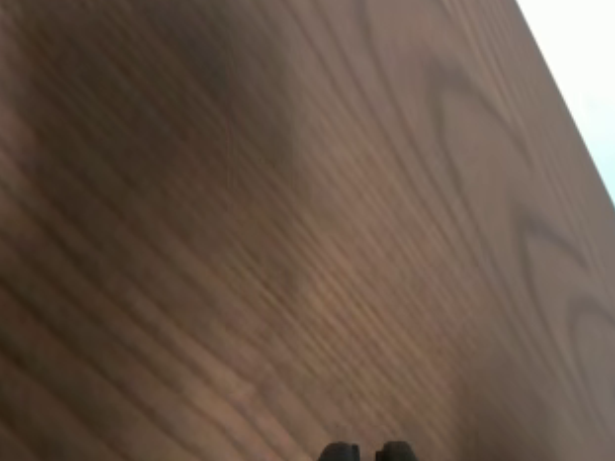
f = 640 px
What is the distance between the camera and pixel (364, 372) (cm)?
28.9 centimetres
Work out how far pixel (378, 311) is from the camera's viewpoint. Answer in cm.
29.6 centimetres
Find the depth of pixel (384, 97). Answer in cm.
30.1 centimetres
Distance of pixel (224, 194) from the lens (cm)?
24.0 centimetres
